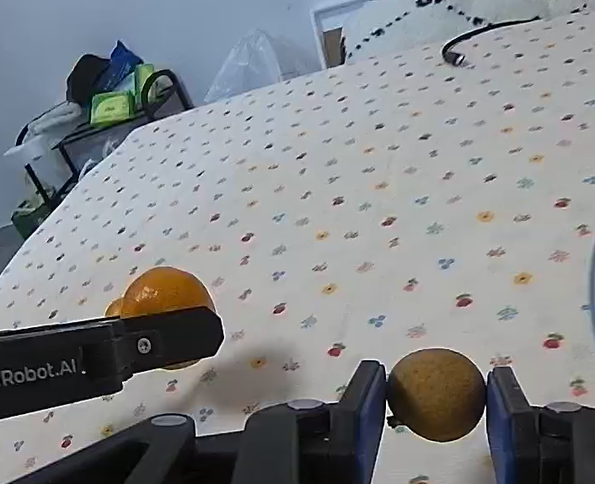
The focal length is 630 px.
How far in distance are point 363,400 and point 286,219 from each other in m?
0.26

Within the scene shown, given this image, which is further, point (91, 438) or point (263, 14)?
point (263, 14)

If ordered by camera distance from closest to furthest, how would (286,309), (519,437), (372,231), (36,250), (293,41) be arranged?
1. (519,437)
2. (286,309)
3. (372,231)
4. (36,250)
5. (293,41)

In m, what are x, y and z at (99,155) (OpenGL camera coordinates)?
(-0.684, 0.284, -2.067)

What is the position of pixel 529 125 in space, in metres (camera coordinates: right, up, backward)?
(0.134, 0.069, -0.346)

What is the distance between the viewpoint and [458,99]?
41.1cm

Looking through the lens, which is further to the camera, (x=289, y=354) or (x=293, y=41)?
(x=293, y=41)

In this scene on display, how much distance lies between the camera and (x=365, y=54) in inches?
34.67

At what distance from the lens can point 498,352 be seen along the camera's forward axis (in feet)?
0.73

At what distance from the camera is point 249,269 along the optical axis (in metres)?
0.34

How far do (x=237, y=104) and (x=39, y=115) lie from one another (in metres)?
1.95

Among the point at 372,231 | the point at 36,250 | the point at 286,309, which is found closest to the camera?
the point at 286,309

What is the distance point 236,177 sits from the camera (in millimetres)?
444

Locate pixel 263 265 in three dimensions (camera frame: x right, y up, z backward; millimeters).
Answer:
(-18, -12, -336)

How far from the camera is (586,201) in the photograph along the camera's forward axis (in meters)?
0.27

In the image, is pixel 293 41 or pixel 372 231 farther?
pixel 293 41

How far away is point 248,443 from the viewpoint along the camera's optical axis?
8.6 centimetres

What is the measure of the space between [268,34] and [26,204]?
1189 millimetres

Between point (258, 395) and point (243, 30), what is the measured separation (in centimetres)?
176.0

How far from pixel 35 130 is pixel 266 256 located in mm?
1949

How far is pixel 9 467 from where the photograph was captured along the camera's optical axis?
0.28 m

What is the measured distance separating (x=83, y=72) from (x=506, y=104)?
1.84 meters

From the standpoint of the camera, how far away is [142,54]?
199.8cm
